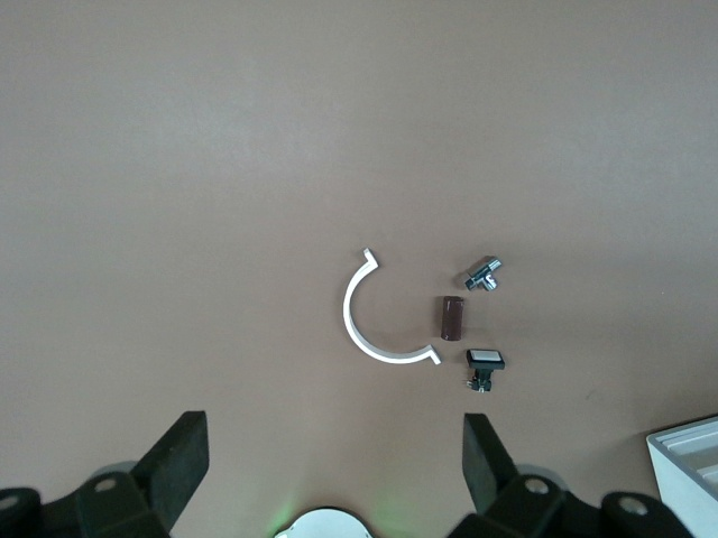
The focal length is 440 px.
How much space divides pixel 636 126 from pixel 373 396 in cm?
53.8

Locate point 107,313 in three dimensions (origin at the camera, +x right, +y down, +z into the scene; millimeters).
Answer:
(-396, 61, 670)

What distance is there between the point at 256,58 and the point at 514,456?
0.710m

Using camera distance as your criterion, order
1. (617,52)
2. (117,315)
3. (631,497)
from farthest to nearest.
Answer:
(117,315), (617,52), (631,497)

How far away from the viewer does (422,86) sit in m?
0.585

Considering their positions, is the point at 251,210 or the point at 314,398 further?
the point at 314,398

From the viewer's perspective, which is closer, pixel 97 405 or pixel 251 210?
pixel 251 210

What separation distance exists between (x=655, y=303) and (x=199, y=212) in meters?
0.682

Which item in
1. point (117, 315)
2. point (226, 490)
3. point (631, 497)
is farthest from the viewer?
point (226, 490)

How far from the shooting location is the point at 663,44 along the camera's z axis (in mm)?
563

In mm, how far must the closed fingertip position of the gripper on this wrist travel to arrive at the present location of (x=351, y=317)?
490

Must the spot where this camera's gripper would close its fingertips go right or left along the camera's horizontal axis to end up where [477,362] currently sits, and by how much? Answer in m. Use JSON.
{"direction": "right", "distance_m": 0.176}

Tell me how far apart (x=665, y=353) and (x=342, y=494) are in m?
0.553

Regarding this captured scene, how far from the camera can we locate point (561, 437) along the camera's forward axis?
68.3 cm

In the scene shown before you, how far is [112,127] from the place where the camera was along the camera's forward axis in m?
0.612

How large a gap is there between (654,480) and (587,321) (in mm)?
298

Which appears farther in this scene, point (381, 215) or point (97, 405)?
point (97, 405)

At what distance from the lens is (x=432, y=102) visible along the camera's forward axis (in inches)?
23.20

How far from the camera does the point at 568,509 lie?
10.1 centimetres

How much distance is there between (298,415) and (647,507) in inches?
25.33

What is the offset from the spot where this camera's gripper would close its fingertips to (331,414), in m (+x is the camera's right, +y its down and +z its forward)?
(-0.039, 0.161, 0.525)

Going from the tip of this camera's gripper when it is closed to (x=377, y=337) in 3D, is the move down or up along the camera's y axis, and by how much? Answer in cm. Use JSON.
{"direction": "down", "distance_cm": 3.5}

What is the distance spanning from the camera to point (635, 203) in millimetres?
606

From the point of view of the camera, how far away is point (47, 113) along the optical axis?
0.611 meters

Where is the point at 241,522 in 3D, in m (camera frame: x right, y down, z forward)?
(-0.206, 0.426, 0.737)

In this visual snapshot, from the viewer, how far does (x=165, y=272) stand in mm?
653

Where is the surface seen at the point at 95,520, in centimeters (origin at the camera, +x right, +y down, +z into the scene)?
(-5.7, 5.2, 9.1)
